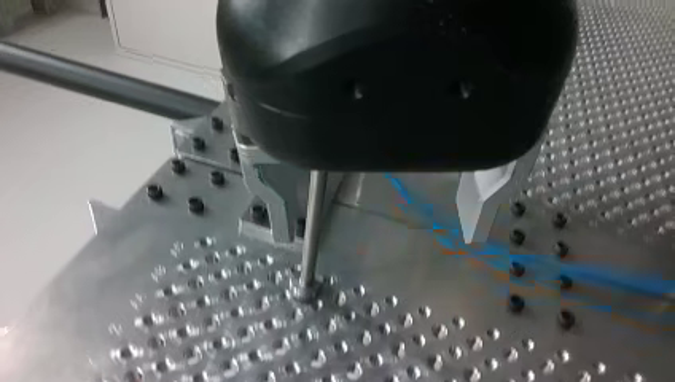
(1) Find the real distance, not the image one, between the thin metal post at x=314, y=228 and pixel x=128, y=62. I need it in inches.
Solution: About 70.2 inches
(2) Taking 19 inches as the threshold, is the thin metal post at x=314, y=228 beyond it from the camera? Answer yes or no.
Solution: No
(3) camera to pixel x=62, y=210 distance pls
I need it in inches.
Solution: About 49.5 inches
